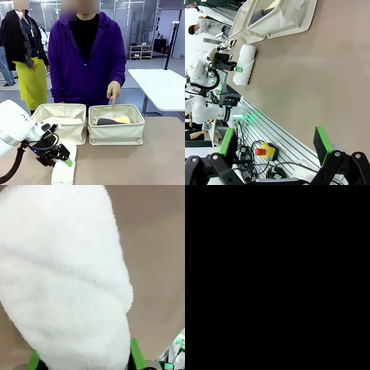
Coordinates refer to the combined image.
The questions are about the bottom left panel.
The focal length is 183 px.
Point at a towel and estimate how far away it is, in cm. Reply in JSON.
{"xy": [59, 290], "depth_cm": 8.7}
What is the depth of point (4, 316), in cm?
14.1
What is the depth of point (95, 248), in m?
0.09
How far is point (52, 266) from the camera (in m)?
0.08
